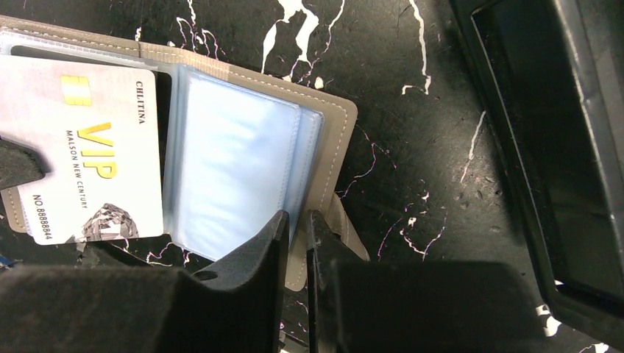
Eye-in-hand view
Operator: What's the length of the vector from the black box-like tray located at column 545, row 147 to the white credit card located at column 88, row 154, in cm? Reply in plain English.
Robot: distance from the black box-like tray located at column 545, row 147 to the white credit card located at column 88, row 154 is roughly 16.6 cm
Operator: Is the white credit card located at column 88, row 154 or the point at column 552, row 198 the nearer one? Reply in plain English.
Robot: Between the white credit card located at column 88, row 154 and the point at column 552, row 198, the one that comes first in depth is the point at column 552, row 198.
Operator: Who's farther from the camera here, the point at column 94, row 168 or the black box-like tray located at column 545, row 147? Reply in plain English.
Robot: Of the point at column 94, row 168 and the black box-like tray located at column 545, row 147, the one farther from the camera is the point at column 94, row 168.
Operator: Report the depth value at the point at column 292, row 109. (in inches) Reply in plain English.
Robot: The camera is separated from the point at column 292, row 109 by 5.1 in.
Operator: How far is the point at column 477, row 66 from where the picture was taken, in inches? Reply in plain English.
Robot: The point at column 477, row 66 has a depth from the camera of 3.5 in.
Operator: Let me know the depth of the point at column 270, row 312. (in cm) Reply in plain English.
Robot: From the lens, the point at column 270, row 312 is about 9.0 cm away.
